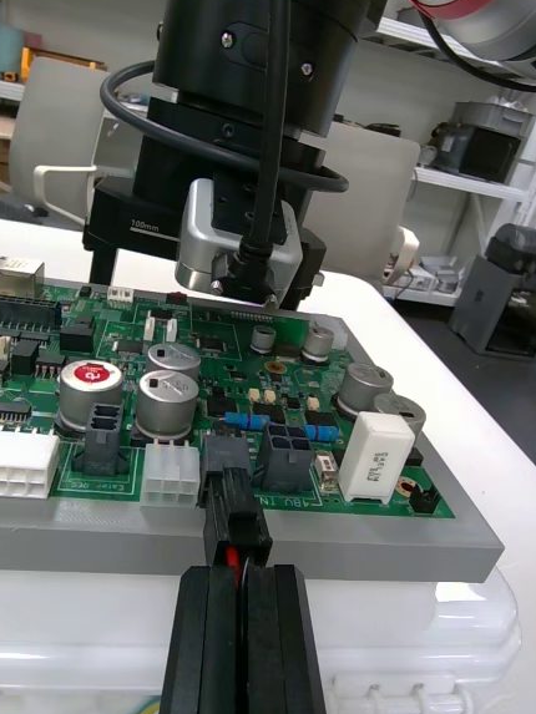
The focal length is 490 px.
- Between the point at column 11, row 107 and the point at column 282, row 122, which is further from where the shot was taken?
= point at column 11, row 107
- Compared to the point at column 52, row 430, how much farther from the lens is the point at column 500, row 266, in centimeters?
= 255
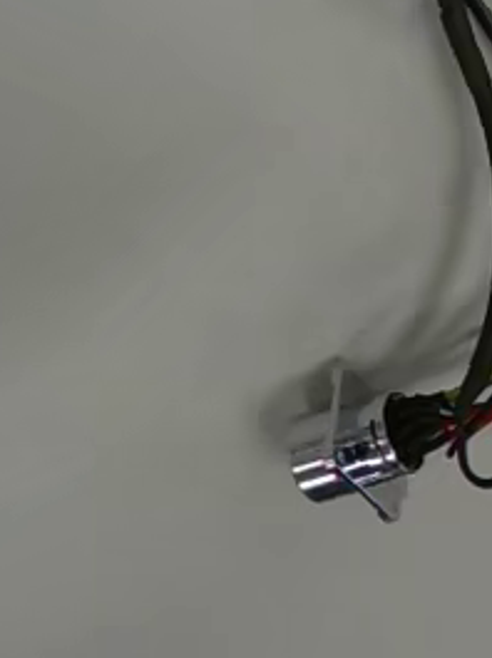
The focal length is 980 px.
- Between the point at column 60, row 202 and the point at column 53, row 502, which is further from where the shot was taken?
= point at column 53, row 502
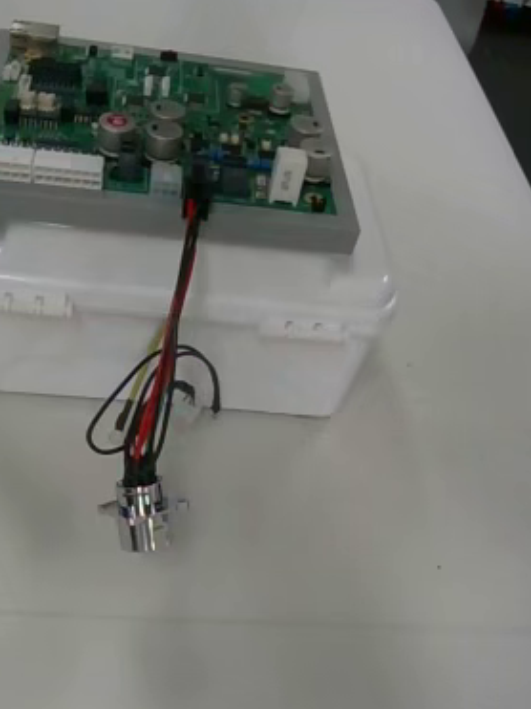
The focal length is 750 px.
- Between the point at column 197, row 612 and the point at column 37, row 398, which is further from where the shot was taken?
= point at column 37, row 398
